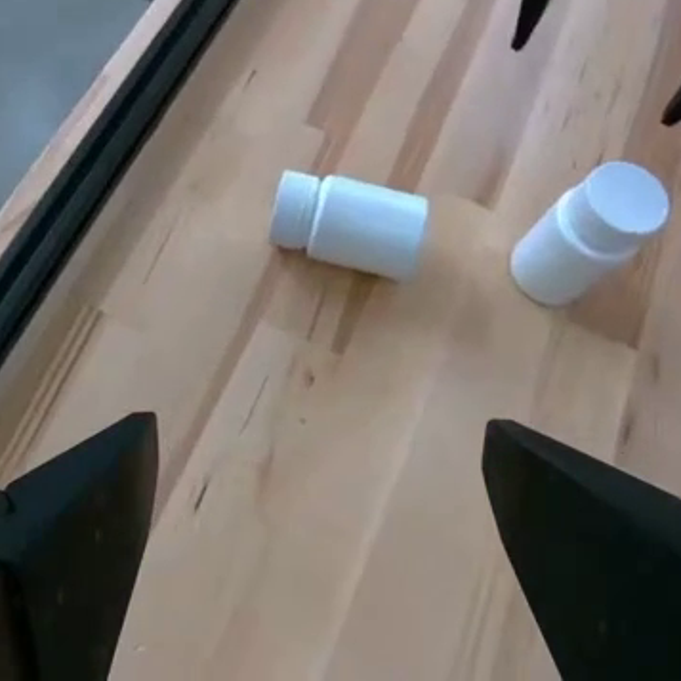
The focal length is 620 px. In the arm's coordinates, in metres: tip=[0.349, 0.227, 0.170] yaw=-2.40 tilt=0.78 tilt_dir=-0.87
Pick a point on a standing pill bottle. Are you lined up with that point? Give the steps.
Standing pill bottle: at (582, 231)
Spot straight below the gripper: (285, 553)
Gap right in the picture ≈ 0.124 m
Gap up in the picture ≈ 0.124 m
Picture right, in the arm's axes = (cos(yaw), sin(yaw)) = (cos(-2.40), sin(-2.40)) = (-0.737, -0.675)
Picture up, in the arm's axes = (-sin(yaw), cos(yaw)) = (0.675, -0.737)
Move = gap right × picture right + gap up × picture up = 0.124 × (-0.737, -0.675) + 0.124 × (0.675, -0.737) = (-0.008, -0.175) m
Goal = tip + move = (0.349, 0.227) + (-0.008, -0.175) = (0.341, 0.052) m
Distance to move = √((-0.008)² + (-0.175)²) = 0.175 m
Lined up (within 0.02 m)? 0.175 ≥ 0.02, so no
